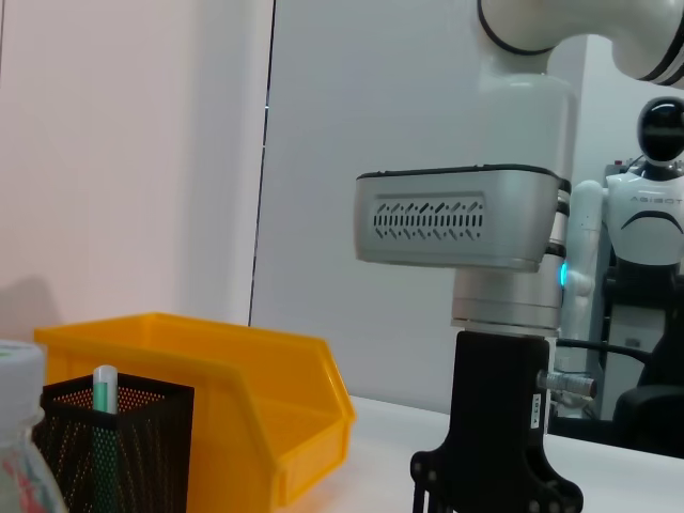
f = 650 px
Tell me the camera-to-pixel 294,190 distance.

Close to 86.7 cm.

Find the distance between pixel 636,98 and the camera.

260.3 cm.

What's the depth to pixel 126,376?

It's 43.1 cm away.

